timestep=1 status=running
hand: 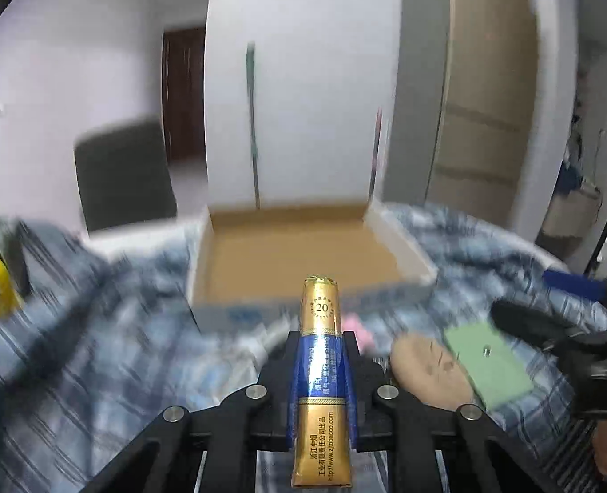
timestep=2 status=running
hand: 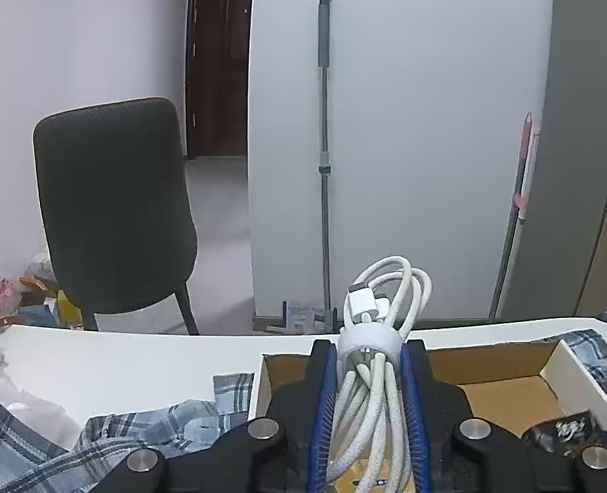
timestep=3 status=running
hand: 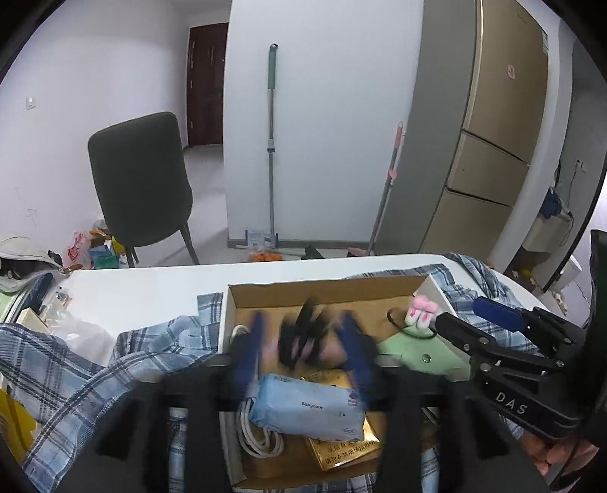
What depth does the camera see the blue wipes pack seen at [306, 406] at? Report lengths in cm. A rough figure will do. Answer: 13 centimetres
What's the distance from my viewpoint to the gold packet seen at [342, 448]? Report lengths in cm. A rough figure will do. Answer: 13 centimetres
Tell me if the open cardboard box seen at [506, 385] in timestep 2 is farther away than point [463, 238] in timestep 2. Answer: No
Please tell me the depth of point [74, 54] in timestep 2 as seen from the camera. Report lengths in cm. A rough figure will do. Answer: 191 centimetres
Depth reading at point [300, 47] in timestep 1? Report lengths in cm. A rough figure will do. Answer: 106 centimetres
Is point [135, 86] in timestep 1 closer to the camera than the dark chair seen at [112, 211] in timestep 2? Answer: No
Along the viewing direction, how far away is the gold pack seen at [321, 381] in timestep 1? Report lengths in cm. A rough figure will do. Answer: 9 centimetres
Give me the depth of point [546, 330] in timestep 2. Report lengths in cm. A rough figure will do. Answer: 36 centimetres
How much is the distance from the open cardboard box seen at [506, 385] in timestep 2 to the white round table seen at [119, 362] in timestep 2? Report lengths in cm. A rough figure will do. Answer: 34 centimetres
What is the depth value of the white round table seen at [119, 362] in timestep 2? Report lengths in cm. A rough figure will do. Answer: 33 centimetres
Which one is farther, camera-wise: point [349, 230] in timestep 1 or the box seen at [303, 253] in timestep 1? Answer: Point [349, 230] in timestep 1
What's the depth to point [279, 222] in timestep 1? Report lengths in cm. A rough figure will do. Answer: 39 centimetres
